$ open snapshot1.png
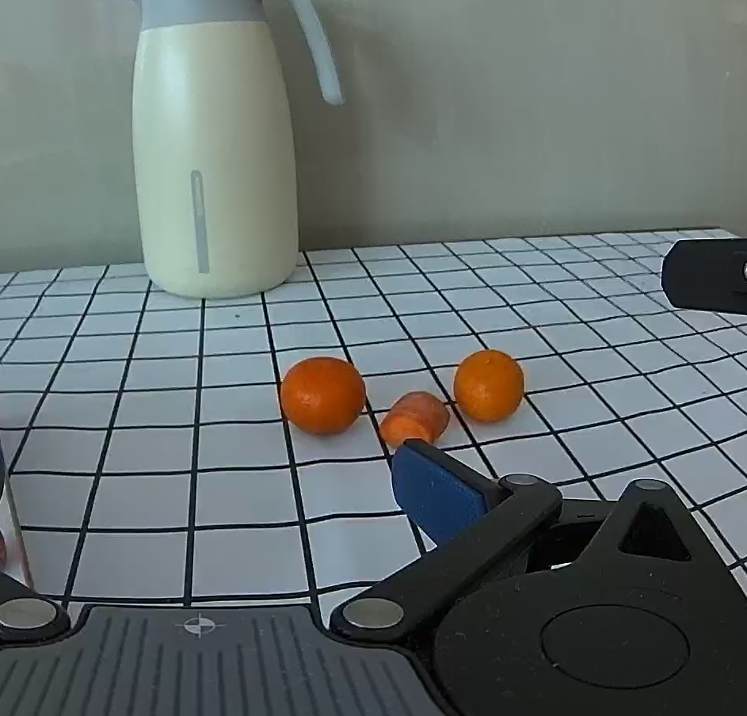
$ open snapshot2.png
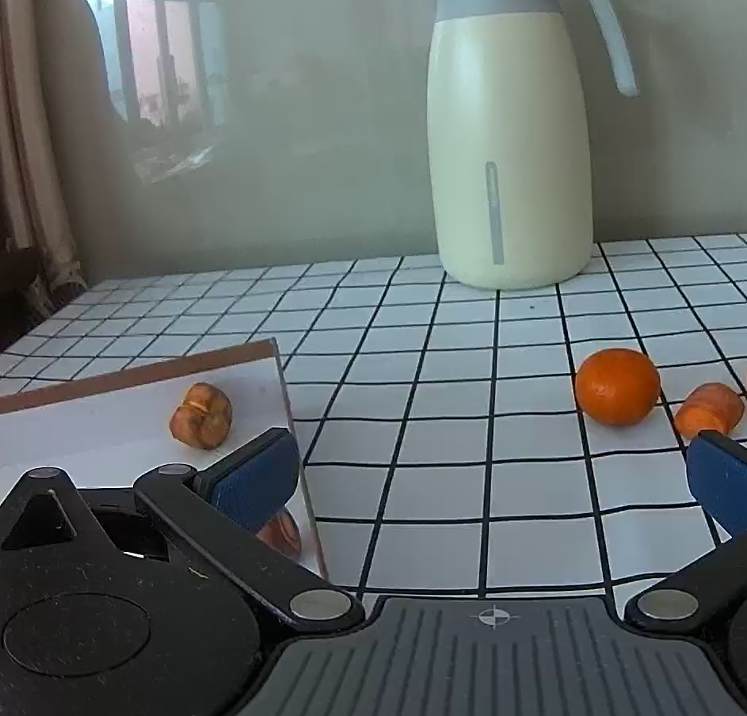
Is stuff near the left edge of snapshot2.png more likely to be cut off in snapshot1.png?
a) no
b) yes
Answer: b) yes
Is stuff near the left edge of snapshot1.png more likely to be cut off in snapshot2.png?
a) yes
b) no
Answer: b) no
